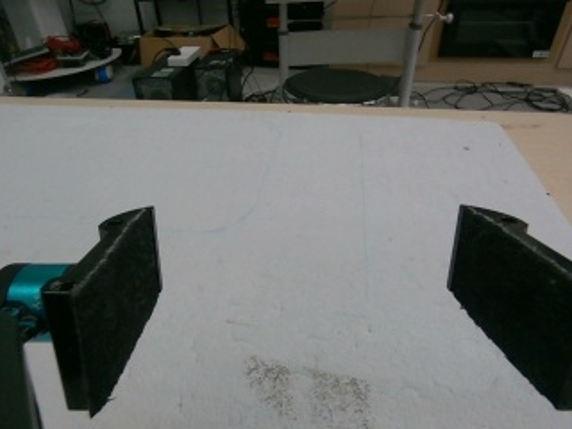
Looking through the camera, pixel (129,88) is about 8.1 ft away.
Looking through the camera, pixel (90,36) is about 8.8 ft away.
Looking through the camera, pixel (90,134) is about 1.2 ft away.
